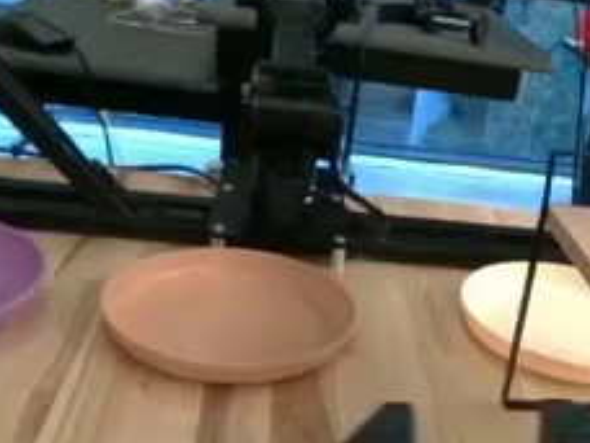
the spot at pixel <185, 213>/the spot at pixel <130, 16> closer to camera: spot at pixel <185, 213>
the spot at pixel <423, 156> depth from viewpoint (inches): 140.6
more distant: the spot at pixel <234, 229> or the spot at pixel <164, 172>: spot at pixel <164, 172>
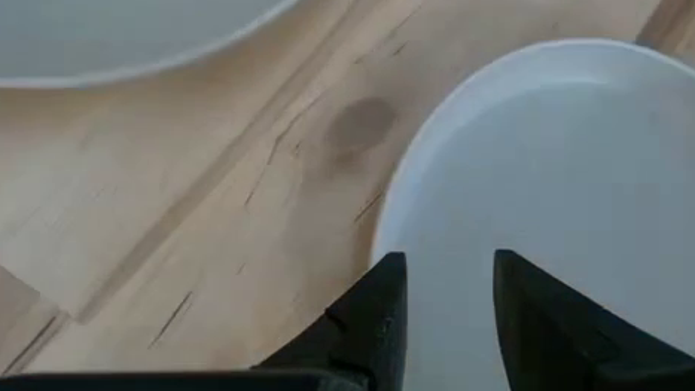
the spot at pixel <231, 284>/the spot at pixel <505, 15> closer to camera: spot at pixel <231, 284>
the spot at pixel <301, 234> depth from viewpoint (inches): 6.4
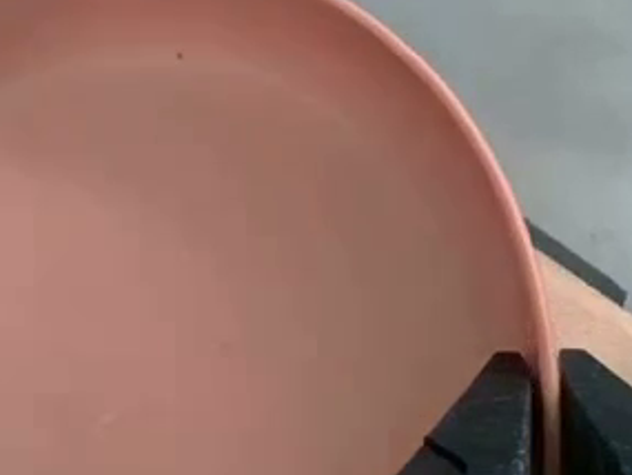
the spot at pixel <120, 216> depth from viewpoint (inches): 6.5
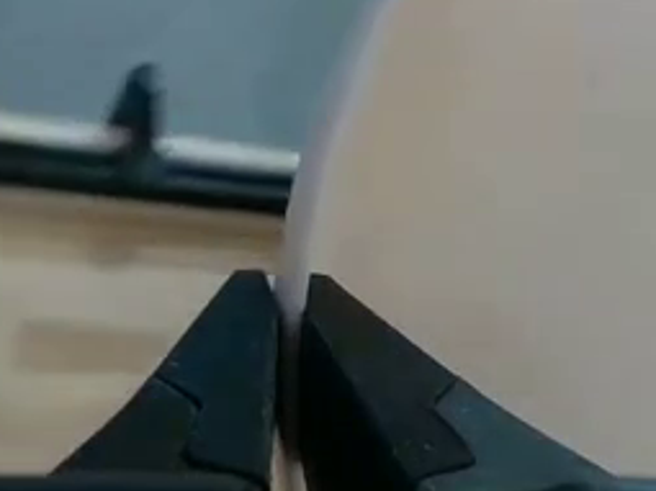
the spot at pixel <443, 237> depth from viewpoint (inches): 4.9
